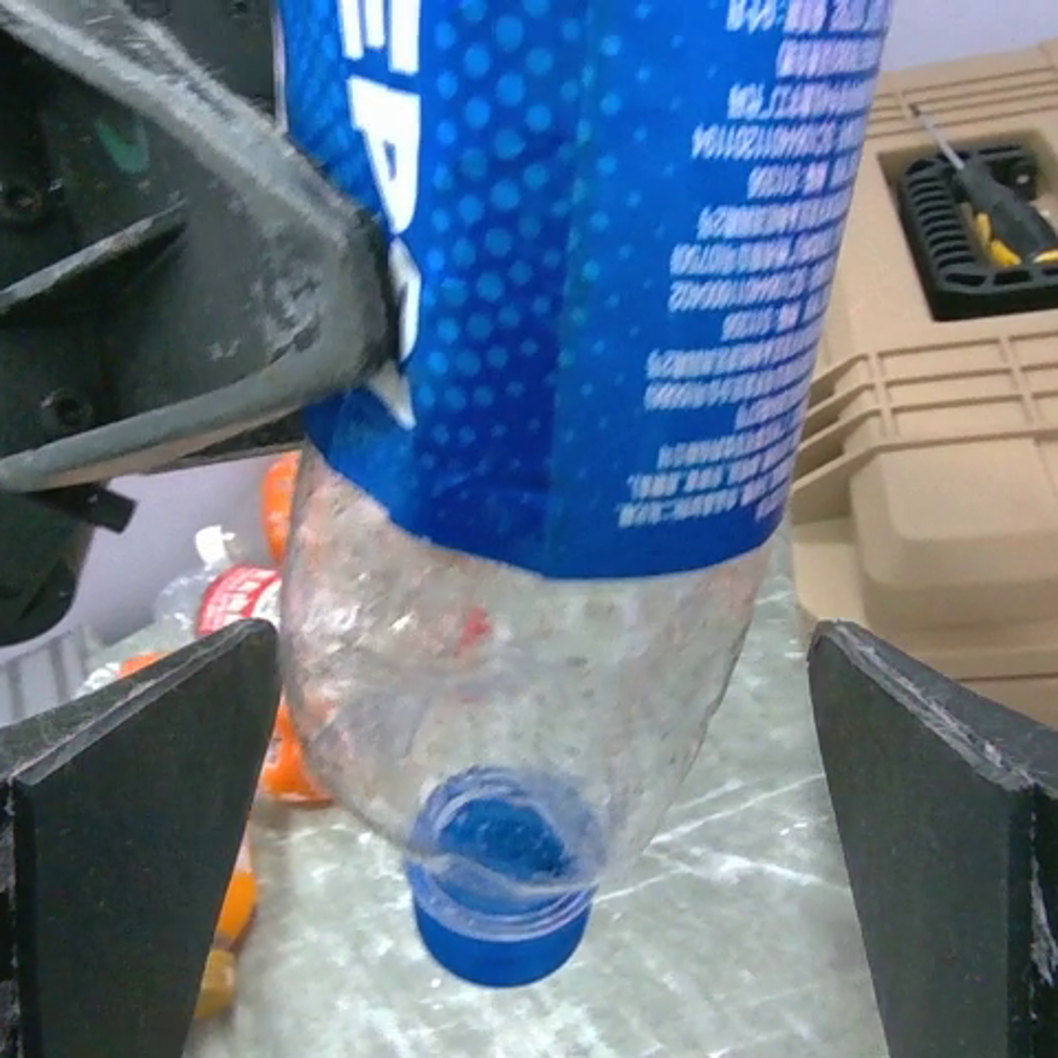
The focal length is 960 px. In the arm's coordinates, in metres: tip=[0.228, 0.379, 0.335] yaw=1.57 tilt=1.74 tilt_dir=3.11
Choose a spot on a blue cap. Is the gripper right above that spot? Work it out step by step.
Blue cap: at (503, 887)
Spot straight below the gripper: (544, 644)
Gap right in the image ≈ -0.004 m
Gap up in the image ≈ -0.040 m
Image right, in the arm's axes = (cos(yaw), sin(yaw)) = (cos(1.57), sin(1.57)) = (0.001, 1.000)
Image up, in the arm's axes = (-sin(yaw), cos(yaw)) = (-1.000, 0.001)
Move = gap right * image right + gap up * image up = -0.004 * (0.001, 1.000) + (-0.040) * (-1.000, 0.001) = (0.040, -0.004) m
Goal = tip + move = (0.228, 0.379) + (0.040, -0.004) = (0.268, 0.375) m
Length of the move = sqrt(0.040^2 + (-0.004)^2) = 0.040 m
Lined up (within 0.02 m)? 0.040 >= 0.02, so no
